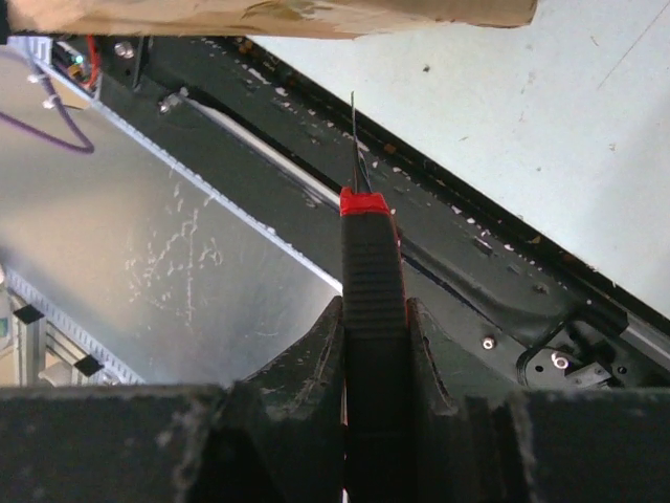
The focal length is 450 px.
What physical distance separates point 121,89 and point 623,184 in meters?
0.432

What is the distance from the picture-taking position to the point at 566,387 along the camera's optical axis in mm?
325

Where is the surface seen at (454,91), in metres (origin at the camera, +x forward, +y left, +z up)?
(0.296, -0.081, 0.107)

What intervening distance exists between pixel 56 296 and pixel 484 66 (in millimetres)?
650

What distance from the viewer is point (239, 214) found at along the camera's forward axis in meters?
0.433

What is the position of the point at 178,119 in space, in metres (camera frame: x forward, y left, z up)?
(0.422, 0.140, 0.119)

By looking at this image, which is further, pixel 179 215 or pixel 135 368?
pixel 135 368

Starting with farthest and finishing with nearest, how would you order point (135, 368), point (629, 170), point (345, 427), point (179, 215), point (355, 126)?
point (135, 368) > point (179, 215) > point (355, 126) > point (629, 170) > point (345, 427)

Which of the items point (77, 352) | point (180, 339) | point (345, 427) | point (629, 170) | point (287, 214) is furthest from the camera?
point (77, 352)

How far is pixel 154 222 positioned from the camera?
1.634ft

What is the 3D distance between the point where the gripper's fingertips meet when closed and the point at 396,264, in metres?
0.035

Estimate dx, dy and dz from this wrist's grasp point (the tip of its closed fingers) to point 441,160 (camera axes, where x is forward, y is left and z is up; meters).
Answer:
(0.171, -0.062, 0.084)

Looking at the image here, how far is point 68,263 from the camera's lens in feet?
2.036

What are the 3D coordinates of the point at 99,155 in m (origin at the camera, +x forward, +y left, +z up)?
(0.500, 0.246, 0.101)

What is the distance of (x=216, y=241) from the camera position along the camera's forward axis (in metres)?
0.463

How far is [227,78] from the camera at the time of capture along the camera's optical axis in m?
0.381

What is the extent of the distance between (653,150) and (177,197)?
407mm

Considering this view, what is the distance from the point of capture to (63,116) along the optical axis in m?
0.485

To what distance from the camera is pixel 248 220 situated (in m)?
0.430

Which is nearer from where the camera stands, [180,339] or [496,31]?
[496,31]

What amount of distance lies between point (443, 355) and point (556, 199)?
0.241 m

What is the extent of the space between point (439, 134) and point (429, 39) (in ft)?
0.204

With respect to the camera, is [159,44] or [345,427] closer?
[345,427]

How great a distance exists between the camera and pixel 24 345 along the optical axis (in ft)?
2.397

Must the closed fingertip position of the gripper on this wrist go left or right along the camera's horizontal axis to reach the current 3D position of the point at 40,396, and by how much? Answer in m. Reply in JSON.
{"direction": "left", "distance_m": 0.038}

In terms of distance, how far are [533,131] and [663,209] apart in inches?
3.69

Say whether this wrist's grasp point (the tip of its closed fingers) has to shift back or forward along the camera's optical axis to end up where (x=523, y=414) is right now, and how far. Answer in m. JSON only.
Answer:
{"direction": "back", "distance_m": 0.110}
